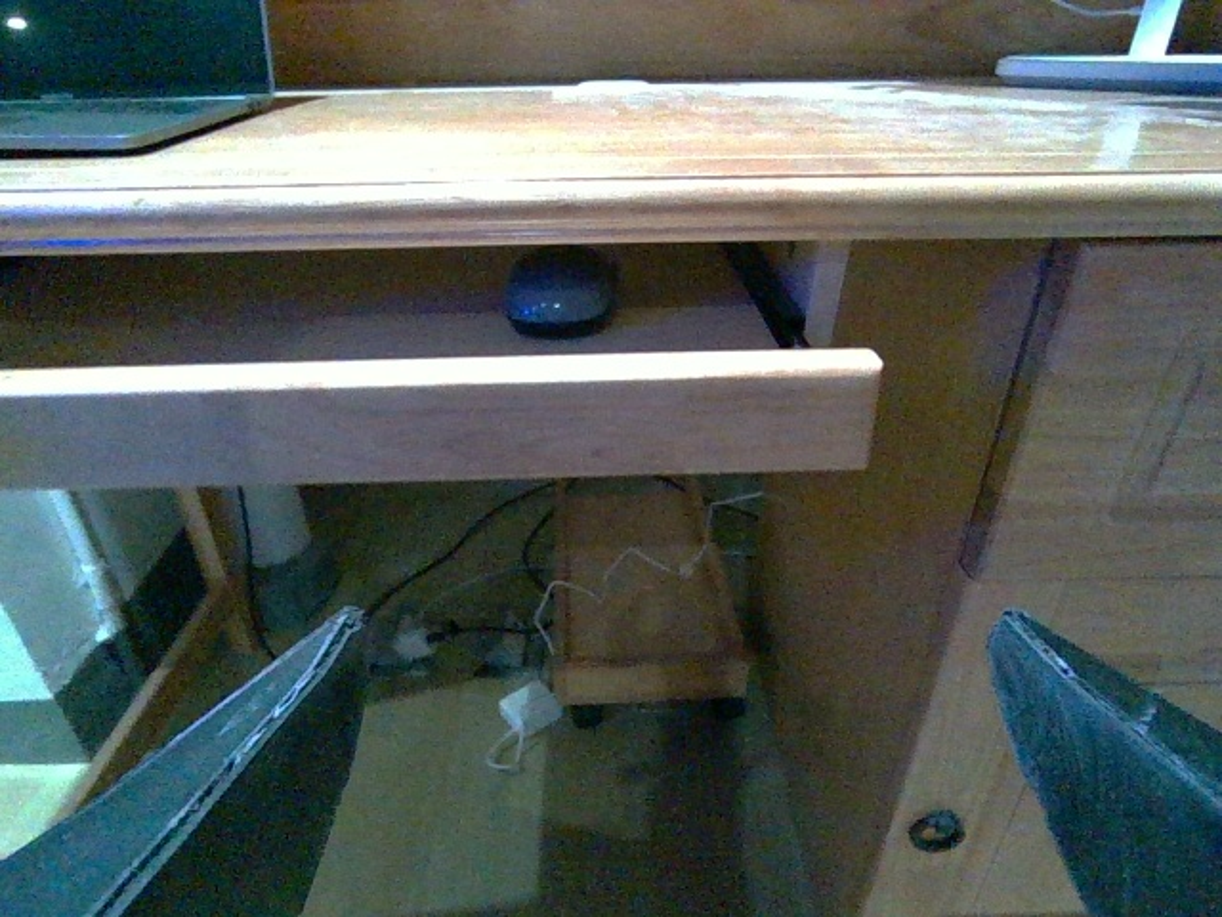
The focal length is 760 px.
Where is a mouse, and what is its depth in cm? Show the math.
Position in the image: (558, 291)
Edges: (505, 292), (615, 292)
Size in pixels = 615 - 505 = 110 px
Actual size ≈ 5.0 cm
Depth = focal length * actual size / size in pixels = 760 * 5.0 / 110 = 34.5 cm
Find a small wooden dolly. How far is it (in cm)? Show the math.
Position in the image: (640, 595)
Edges: (550, 595), (729, 589)
Size in pixels = sqrt((729 - 550)^2 + (595 - 589)^2) = 179 px
Actual size ≈ 25.9 cm
Depth = focal length * actual size / size in pixels = 760 * 25.9 / 179 = 110.0 cm
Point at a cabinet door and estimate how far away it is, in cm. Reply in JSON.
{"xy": [1123, 383], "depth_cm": 36.8}
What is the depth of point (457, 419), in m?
0.28
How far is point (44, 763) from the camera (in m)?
0.94
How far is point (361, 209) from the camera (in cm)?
31.3
